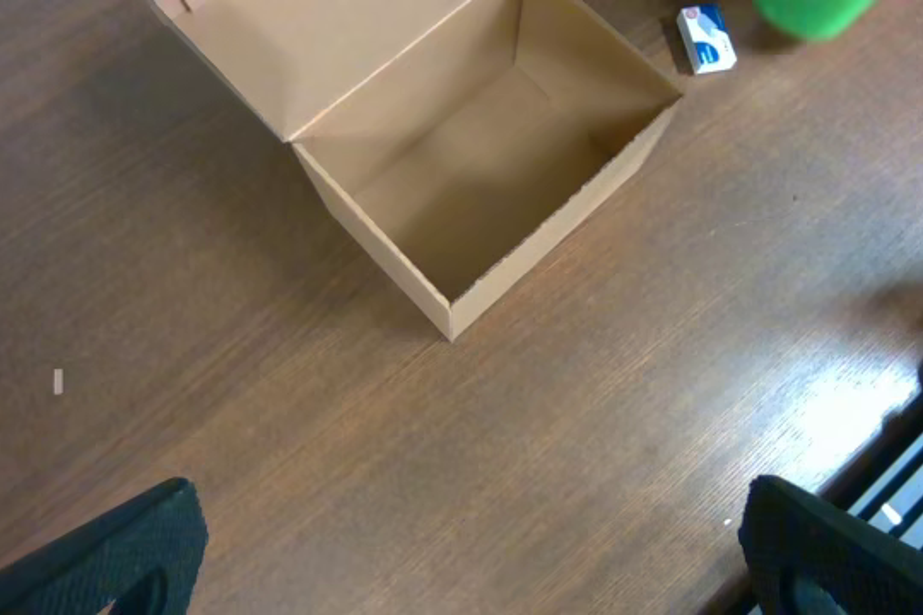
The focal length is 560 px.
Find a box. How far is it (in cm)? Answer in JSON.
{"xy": [711, 53], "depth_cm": 43.1}
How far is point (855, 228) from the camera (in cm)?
42.0
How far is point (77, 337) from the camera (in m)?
0.384
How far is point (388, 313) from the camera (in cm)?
39.5
